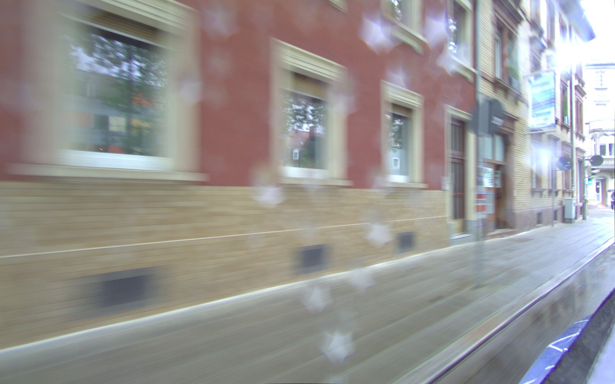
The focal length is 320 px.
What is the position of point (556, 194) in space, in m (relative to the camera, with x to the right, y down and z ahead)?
(11.04, 0.24, 13.86)

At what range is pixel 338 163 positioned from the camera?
217 inches

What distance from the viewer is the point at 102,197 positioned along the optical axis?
3257mm

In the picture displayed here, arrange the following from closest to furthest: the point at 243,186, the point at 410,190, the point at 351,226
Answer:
1. the point at 243,186
2. the point at 351,226
3. the point at 410,190

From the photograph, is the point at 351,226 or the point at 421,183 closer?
the point at 351,226

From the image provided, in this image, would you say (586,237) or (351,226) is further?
(586,237)

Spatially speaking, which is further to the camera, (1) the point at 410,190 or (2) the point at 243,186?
(1) the point at 410,190

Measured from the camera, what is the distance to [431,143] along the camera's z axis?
750cm

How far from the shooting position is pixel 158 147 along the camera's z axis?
3.79 meters

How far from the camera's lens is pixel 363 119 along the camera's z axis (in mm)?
5943

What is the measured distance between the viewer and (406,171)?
7.24m

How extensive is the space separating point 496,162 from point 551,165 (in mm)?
6215

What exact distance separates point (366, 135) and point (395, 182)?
3.83 feet

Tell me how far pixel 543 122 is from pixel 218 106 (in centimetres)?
1267

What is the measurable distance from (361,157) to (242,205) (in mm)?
2618

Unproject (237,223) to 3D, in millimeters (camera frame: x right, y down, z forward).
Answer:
(-877, 448, 4229)

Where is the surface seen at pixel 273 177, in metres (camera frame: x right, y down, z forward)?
(-0.43, -0.16, 4.62)

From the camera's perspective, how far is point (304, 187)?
5005 millimetres

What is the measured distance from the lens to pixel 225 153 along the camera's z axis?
13.6 feet

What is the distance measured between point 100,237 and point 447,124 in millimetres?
7742

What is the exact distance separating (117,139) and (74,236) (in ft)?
3.70

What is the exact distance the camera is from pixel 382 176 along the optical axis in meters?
6.30

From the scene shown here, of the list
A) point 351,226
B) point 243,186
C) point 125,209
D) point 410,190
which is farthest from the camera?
point 410,190
